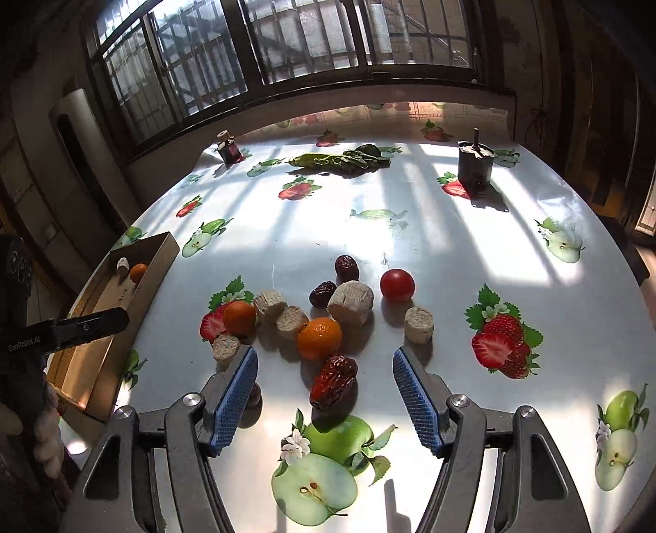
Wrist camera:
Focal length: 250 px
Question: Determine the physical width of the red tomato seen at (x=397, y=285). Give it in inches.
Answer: 1.2 in

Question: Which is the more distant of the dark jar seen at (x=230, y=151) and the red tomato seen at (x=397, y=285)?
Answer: the dark jar

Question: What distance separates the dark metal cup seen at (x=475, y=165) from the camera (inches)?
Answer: 11.6 in

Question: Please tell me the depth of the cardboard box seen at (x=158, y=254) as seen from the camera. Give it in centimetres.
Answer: 30.9 cm

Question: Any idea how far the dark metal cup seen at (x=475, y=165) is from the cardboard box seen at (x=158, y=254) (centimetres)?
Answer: 48.5 cm

